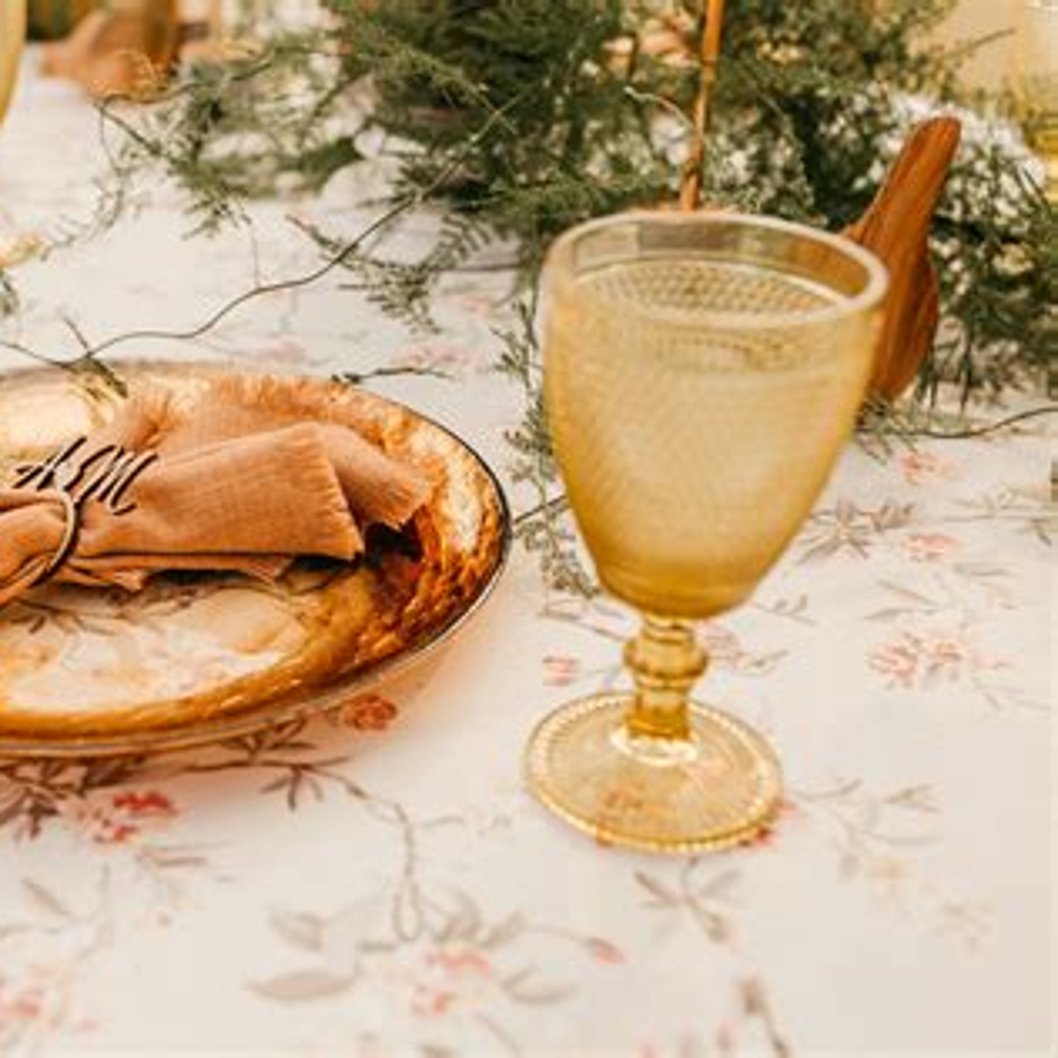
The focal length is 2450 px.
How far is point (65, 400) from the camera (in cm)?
93.8
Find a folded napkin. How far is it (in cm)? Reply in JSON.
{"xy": [162, 523], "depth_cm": 78.4}
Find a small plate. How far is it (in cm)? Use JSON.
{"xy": [92, 631], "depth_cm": 78.0}
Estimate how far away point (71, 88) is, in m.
1.554
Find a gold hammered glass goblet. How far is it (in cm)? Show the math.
Location: (688, 487)
Edge pixels: (641, 842), (728, 219)
Apparent span = √((728 − 641)² + (842 − 219)²) = 629 px
Real span ≈ 17.2 cm
Distance = focal length × real span ÷ apparent span = 2450 × 17.2 ÷ 629 = 67.0 cm
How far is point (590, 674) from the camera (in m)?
0.776
